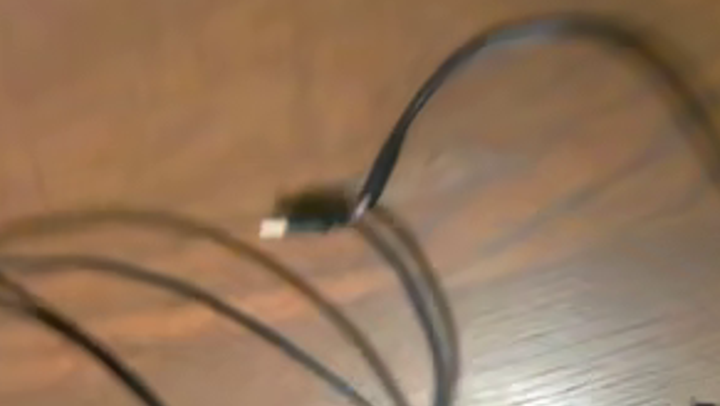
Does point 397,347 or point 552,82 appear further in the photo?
point 397,347

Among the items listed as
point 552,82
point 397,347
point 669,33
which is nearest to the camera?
point 669,33

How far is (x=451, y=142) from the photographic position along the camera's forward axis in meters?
0.320

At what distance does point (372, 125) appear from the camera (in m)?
0.333

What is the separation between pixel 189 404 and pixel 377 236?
12.5 centimetres

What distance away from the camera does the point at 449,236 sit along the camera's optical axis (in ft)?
1.070

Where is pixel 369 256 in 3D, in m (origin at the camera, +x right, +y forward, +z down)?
(0.005, 0.341, 0.022)

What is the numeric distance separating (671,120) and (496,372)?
4.88 inches

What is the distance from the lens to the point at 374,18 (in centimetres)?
32.6

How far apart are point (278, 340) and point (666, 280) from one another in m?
0.170

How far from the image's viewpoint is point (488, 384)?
1.077 ft

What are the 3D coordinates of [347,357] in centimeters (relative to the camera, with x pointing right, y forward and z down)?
(-0.4, 35.2, 6.6)

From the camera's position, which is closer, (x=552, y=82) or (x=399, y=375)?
(x=552, y=82)

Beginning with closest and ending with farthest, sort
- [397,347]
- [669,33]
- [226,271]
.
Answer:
[669,33] < [397,347] < [226,271]

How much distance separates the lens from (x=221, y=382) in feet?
1.242

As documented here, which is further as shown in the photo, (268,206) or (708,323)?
(268,206)

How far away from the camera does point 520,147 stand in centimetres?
30.9

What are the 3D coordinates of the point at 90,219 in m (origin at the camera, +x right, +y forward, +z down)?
(-0.120, 0.394, 0.007)

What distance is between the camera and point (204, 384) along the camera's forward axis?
382mm

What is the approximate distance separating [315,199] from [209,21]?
0.088 meters

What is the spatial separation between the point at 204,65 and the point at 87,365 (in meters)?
0.155

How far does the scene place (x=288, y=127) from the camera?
1.142ft

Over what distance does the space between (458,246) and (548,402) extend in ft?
0.239
